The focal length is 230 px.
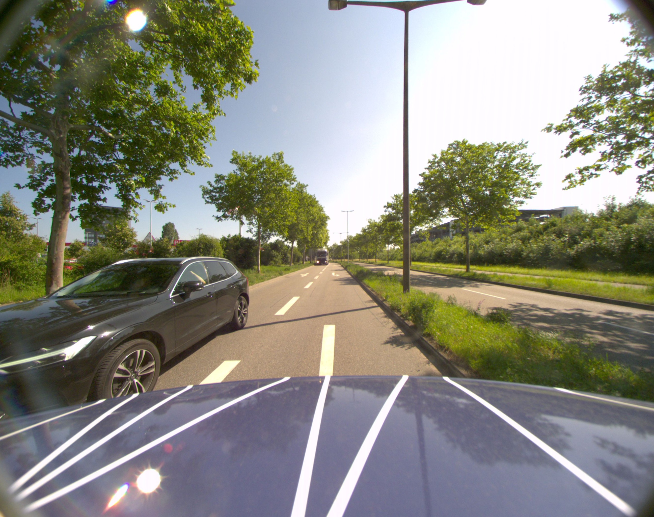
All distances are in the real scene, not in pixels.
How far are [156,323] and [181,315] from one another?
0.39 metres

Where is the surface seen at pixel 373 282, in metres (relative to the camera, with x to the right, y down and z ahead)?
(2.41, 1.13, 12.33)

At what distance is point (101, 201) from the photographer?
7498 millimetres

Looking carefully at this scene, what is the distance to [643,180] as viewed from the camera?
8.46m

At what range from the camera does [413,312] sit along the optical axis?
439 centimetres

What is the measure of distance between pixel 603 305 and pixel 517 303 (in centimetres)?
261

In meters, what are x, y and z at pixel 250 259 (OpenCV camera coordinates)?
(-11.30, -0.27, 33.23)

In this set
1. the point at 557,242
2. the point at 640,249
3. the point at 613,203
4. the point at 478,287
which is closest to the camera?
the point at 478,287

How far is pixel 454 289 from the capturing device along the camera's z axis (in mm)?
12441

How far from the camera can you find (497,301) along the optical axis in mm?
9066

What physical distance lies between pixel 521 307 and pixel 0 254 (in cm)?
2078

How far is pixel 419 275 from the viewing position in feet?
70.3

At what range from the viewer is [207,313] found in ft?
12.7

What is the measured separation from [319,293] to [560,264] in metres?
26.4

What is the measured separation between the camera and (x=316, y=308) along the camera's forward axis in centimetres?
769

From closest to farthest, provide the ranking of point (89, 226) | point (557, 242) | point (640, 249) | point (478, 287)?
point (89, 226) < point (478, 287) < point (640, 249) < point (557, 242)

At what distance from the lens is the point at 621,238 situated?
1741 centimetres

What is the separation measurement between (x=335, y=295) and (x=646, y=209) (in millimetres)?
30519

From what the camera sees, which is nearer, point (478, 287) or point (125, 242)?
point (478, 287)

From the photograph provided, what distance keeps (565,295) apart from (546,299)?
89 cm

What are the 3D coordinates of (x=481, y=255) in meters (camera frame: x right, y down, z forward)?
(22.84, -0.82, 34.23)

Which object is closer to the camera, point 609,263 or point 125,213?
point 125,213
